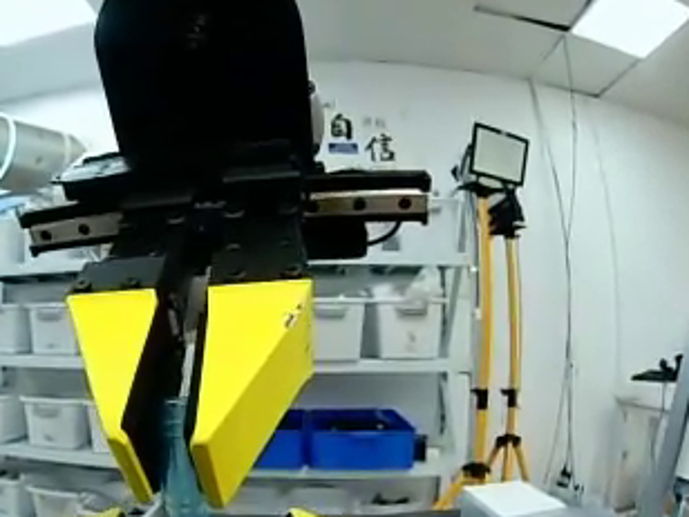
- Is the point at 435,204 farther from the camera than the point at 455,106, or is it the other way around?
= point at 455,106
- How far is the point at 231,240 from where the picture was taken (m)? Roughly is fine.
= 0.1
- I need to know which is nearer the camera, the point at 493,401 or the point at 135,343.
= point at 135,343
